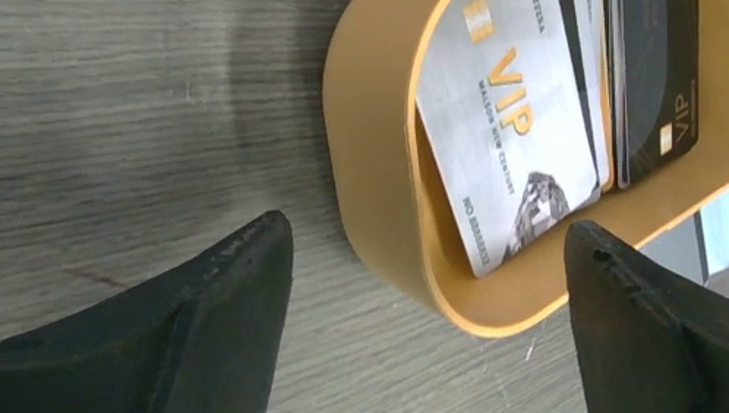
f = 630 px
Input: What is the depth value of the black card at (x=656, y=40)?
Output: 21.9 cm
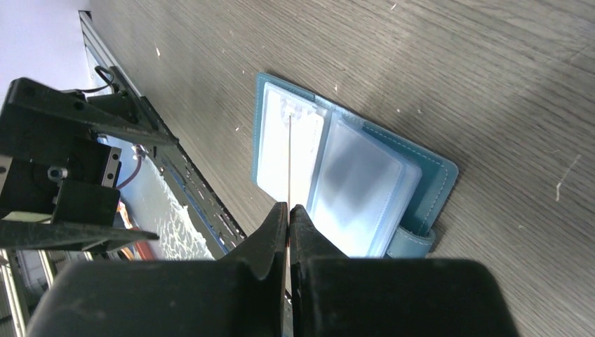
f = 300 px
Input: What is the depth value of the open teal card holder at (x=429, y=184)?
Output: 15.6 cm
